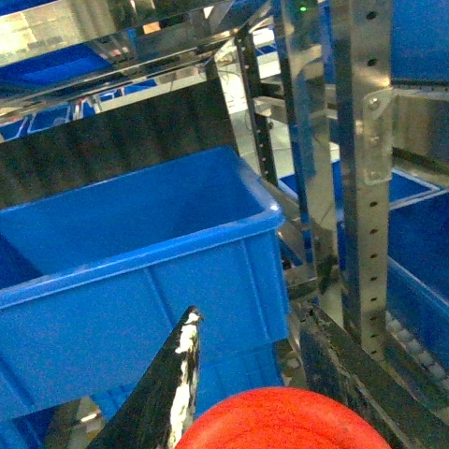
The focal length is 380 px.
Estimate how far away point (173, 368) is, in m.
0.073
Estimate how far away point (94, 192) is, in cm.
67.0
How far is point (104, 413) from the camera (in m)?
0.791
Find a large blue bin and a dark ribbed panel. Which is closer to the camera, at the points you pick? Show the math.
Large blue bin: pixel (112, 271), depth ≈ 36.1 cm
Dark ribbed panel: pixel (98, 150), depth ≈ 66.4 cm
Depths: 36.1 < 66.4
Closer: large blue bin
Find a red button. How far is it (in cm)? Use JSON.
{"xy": [285, 421], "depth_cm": 6.7}
